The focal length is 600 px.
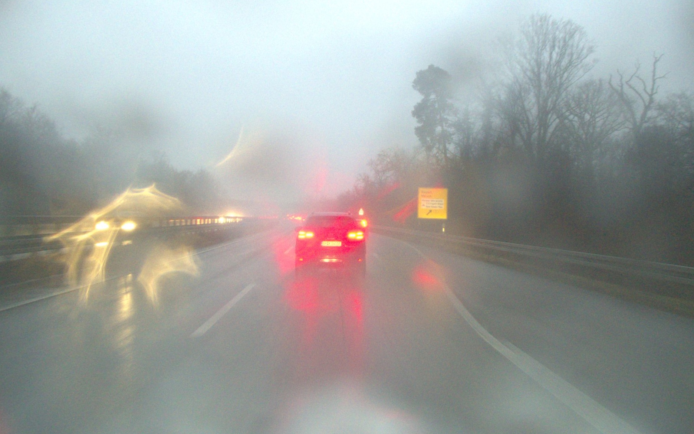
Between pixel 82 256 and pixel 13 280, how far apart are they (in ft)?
12.4

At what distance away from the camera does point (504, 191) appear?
4437 centimetres

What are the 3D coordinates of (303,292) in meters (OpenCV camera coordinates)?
(-1.03, 1.70, 14.07)

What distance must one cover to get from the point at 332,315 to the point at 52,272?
6355 mm

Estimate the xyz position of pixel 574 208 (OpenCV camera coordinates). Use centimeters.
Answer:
(1162, -40, 3049)

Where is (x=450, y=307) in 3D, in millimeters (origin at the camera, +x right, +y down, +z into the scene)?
(7723, 6458, 44749)

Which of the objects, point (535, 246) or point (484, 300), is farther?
point (484, 300)

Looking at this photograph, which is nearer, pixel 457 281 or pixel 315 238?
pixel 315 238

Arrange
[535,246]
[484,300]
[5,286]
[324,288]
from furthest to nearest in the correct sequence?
[484,300] > [535,246] > [324,288] > [5,286]

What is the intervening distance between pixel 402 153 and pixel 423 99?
4.13 m

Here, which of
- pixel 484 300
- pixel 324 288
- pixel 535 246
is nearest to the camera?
pixel 324 288

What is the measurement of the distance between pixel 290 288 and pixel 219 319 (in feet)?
16.4

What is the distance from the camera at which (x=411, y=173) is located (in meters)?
45.2

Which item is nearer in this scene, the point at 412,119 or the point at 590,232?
the point at 590,232

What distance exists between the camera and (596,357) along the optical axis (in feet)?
22.3

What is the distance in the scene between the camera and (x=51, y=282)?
43.6ft

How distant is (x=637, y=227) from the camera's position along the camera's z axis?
2217 cm

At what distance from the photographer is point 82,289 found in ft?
40.5

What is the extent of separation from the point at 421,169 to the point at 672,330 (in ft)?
121

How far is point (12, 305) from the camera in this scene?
32.5 feet

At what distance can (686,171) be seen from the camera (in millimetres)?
27651

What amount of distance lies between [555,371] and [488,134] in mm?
39858

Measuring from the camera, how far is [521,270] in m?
18.2
